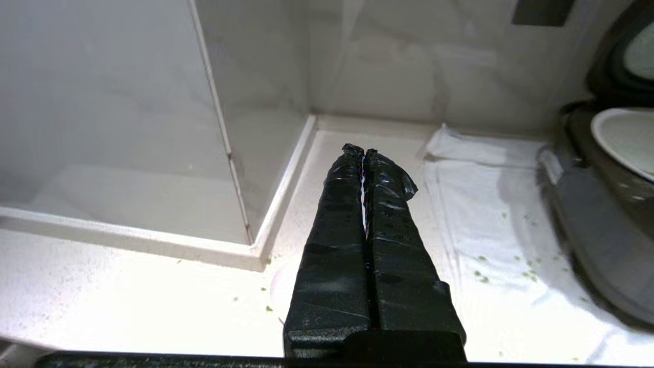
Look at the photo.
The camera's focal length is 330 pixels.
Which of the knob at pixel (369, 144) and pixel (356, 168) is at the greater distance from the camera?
I don't see a knob.
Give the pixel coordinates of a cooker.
(592, 214)
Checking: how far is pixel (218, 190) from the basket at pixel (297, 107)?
I can't find the basket in this picture.
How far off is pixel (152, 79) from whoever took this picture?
about 34.4 centimetres
